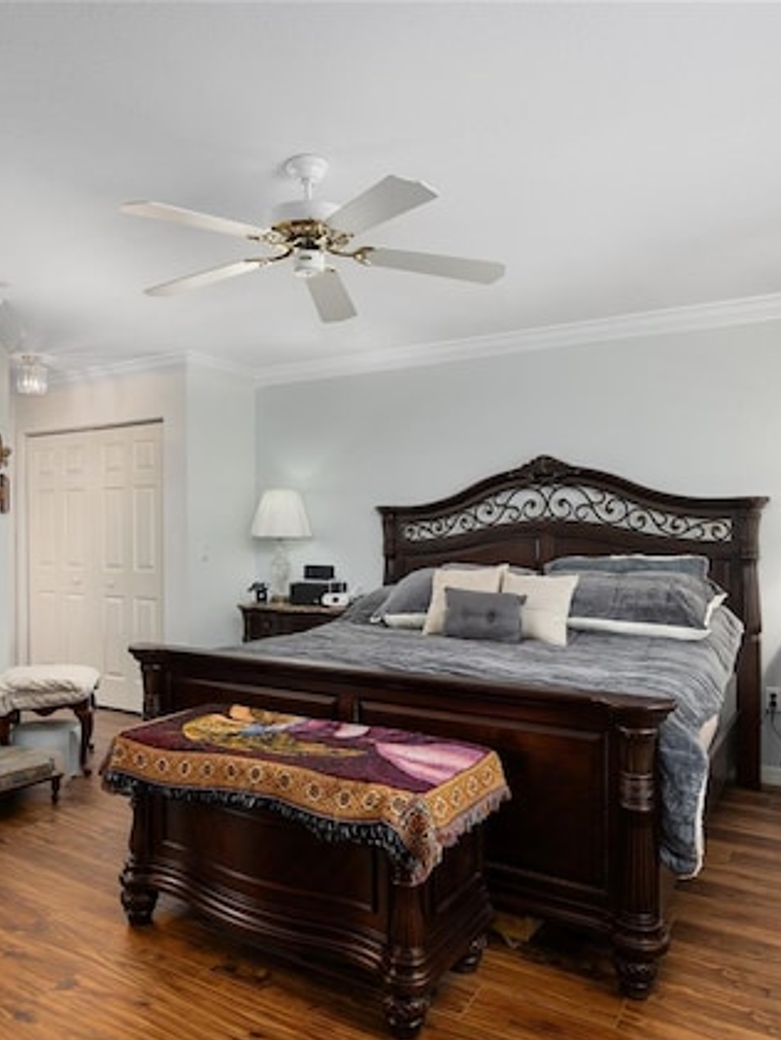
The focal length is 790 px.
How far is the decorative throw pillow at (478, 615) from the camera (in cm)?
357.0
